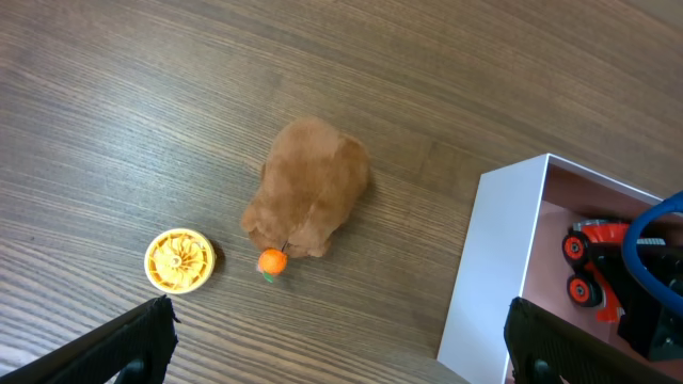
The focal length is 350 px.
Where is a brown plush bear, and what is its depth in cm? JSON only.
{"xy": [316, 166], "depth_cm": 23.7}
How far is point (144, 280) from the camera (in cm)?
28.4
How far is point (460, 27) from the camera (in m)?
0.385
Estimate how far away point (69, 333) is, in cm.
26.9
